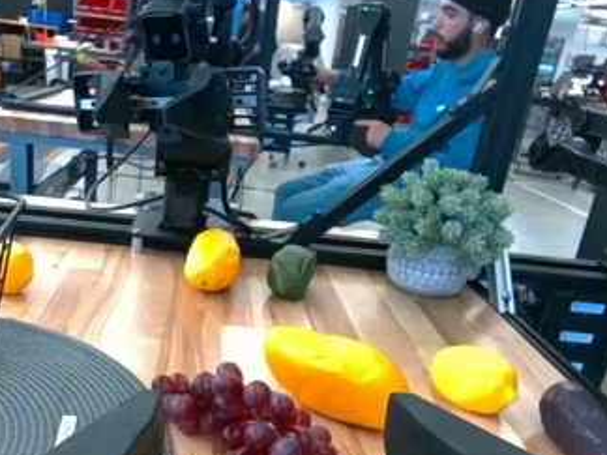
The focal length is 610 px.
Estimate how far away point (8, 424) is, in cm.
39.2
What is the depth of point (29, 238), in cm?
73.3
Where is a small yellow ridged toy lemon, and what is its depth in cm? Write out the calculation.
Location: (474, 377)
Opposite edges: (473, 347), (473, 412)
Apparent size = 412 − 347 = 65 px
Physical size ≈ 5.4 cm
Depth = focal length × physical size ÷ apparent size = 610 × 5.4 ÷ 65 = 50.7 cm
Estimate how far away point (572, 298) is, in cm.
78.3
